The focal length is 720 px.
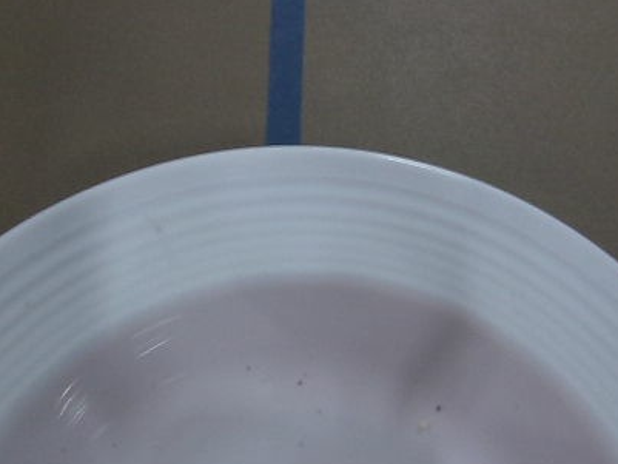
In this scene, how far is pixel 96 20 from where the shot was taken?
0.205 meters

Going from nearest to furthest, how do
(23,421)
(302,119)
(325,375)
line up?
1. (23,421)
2. (325,375)
3. (302,119)

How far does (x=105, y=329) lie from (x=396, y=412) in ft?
0.240

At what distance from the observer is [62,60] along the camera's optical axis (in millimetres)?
200

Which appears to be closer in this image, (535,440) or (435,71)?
(535,440)

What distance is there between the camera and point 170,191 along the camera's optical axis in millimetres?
158

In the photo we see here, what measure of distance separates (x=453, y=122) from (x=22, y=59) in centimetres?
12.4

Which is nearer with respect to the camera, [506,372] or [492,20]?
[506,372]

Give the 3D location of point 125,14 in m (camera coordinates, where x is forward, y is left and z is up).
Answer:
(0.206, 0.053, 0.062)

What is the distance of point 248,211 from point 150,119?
0.056 metres

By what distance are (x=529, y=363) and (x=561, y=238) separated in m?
0.030

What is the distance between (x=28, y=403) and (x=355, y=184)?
8.6 centimetres

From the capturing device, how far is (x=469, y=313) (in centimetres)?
16.5

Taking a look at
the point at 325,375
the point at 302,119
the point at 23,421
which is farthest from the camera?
the point at 302,119

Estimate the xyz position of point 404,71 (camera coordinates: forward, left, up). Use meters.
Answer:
(0.212, -0.028, 0.047)

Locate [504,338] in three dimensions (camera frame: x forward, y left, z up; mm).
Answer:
(165, -45, -24)

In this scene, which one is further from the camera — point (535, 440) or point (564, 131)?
point (564, 131)

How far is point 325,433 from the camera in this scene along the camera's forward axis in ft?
0.585

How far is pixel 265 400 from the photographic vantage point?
0.576 ft

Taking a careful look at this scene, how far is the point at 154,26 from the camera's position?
8.13 inches

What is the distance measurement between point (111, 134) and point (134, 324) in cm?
6.3

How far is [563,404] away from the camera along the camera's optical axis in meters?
0.164

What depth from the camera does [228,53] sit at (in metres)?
0.207
